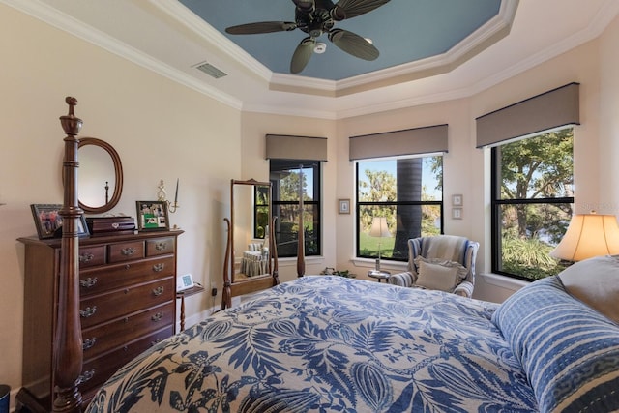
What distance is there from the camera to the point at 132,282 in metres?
2.07

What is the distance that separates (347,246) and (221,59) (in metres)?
2.84

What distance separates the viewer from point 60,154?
2080 millimetres

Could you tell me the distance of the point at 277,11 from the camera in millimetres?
2320

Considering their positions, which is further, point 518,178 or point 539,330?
point 518,178

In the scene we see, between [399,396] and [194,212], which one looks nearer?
[399,396]

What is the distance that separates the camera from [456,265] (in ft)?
9.87

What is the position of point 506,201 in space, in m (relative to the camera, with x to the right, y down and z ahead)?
(2.18, -0.05, 3.08)

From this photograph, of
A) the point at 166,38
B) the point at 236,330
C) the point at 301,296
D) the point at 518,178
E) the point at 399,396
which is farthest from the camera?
the point at 518,178

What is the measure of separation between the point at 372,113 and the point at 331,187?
1194mm

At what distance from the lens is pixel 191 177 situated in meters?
3.16

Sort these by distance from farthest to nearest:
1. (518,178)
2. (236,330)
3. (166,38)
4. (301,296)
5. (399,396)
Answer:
1. (518,178)
2. (166,38)
3. (301,296)
4. (236,330)
5. (399,396)

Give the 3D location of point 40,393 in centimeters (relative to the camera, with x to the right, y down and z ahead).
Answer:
(-170, 118, 175)

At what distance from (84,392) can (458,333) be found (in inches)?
90.2

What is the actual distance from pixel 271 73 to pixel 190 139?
4.04 ft

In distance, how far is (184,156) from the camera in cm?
307

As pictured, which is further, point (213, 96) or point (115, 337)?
point (213, 96)

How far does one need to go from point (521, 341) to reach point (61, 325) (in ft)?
6.14

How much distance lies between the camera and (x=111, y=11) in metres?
2.05

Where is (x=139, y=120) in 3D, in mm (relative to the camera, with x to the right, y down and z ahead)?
(-1605, -814, 2631)

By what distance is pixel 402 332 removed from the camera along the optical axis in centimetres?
123

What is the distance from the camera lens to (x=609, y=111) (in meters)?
2.08

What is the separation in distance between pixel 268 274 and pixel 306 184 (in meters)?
1.43
